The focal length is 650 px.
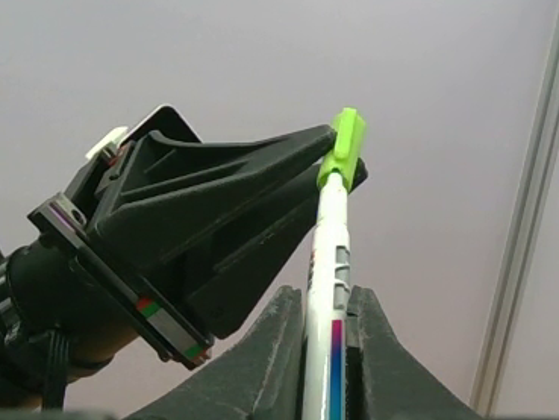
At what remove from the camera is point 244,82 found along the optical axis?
73.0cm

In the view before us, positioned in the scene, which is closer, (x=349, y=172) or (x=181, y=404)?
(x=181, y=404)

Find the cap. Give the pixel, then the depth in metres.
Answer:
[343,140], 0.209 metres

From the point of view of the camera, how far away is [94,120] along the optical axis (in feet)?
2.263

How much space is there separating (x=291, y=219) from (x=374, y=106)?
0.595 metres

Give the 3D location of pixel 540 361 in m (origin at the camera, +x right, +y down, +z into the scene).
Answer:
(0.373, 0.217, 0.891)

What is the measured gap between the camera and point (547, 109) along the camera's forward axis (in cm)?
86.7

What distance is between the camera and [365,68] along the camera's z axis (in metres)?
0.776

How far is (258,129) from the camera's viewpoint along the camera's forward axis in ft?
2.430

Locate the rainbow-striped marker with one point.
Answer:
(332,375)

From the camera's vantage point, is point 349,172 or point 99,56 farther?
point 99,56

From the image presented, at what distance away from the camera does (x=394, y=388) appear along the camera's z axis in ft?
0.284

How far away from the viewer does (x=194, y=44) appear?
2.328ft

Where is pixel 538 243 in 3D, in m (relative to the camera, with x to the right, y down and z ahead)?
(0.378, 0.048, 0.910)

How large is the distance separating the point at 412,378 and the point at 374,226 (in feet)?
2.433

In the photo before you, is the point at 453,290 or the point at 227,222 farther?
the point at 453,290

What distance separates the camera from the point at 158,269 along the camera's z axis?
0.226 meters

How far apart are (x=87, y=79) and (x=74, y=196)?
1.552 feet

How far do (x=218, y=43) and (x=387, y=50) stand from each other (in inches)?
8.12
